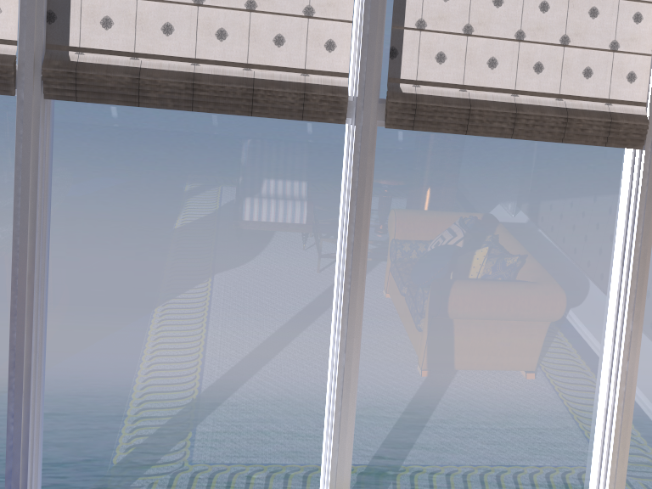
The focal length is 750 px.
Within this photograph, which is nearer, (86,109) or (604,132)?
(604,132)

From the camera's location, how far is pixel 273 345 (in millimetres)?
24943

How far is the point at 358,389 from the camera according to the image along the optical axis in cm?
2526

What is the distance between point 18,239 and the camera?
11.3 feet

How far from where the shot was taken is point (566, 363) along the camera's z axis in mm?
25780

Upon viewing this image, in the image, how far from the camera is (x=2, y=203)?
76.8ft

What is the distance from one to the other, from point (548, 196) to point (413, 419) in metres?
9.27

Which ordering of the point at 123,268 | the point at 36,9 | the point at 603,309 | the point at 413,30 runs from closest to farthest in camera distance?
the point at 36,9 < the point at 413,30 < the point at 123,268 < the point at 603,309

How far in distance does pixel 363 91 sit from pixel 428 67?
341 mm

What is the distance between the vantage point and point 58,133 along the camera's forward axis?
24573 mm

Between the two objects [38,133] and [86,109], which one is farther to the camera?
[86,109]

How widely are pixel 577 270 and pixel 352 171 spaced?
24264 millimetres

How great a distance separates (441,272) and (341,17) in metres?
23.0

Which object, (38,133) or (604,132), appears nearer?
(38,133)

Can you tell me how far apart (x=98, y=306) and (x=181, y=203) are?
4.18 m

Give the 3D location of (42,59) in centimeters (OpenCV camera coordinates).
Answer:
(-124, -81, 339)

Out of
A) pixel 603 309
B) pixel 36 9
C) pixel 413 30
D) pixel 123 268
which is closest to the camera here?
pixel 36 9

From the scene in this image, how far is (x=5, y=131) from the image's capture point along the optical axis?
2407 cm

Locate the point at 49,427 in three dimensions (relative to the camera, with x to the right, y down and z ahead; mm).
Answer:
(-8234, 5467, 23082)

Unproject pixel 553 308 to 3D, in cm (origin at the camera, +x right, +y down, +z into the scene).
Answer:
(800, 225, 2602)

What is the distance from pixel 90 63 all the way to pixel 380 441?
76.4ft

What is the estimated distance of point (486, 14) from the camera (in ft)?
11.8

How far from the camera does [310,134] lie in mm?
26852
